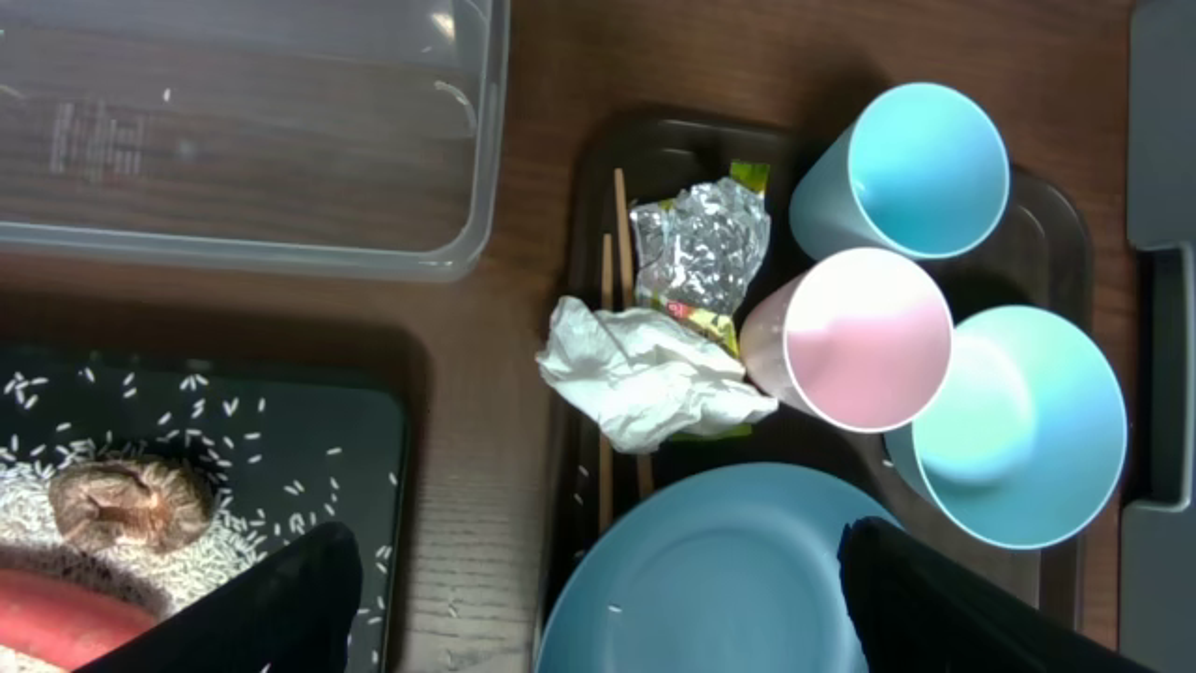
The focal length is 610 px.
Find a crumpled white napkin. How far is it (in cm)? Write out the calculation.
Position in the image: (643, 374)
Opposite edges: (563, 297), (708, 435)
Apparent size = sqrt((708 - 563)^2 + (435 - 297)^2) = 200 px
Physical size: about 10.0 cm
Distance = focal length * physical size / apparent size = 610 * 10.0 / 200 = 30.5 cm
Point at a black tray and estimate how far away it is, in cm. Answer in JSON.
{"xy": [365, 430], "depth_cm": 30.3}
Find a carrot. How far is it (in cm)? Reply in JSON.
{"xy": [55, 617], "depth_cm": 25.5}
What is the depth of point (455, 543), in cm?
30.8
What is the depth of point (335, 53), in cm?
31.4
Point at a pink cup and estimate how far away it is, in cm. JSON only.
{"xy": [860, 341], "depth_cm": 29.5}
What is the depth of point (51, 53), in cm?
29.5
